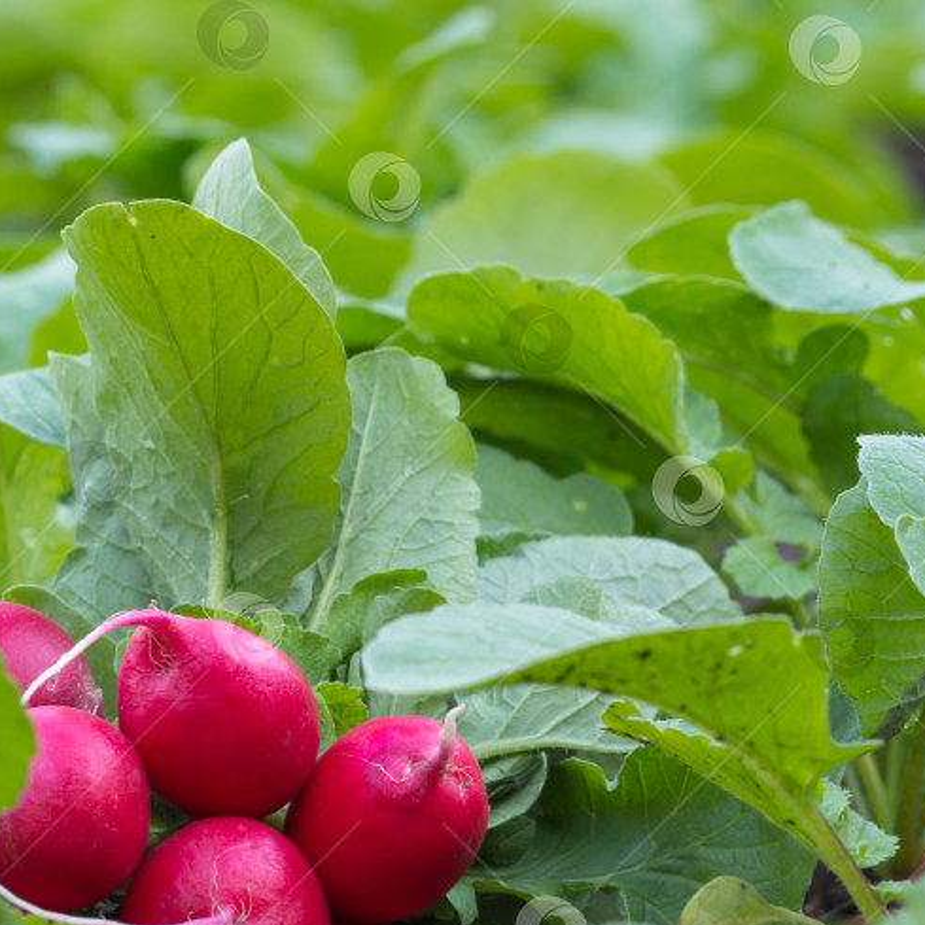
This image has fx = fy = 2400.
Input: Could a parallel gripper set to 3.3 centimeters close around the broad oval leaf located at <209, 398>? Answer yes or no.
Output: no
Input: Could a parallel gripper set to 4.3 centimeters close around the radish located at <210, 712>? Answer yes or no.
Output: yes
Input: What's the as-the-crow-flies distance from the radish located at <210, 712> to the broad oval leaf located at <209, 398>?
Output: ~6.2 centimeters
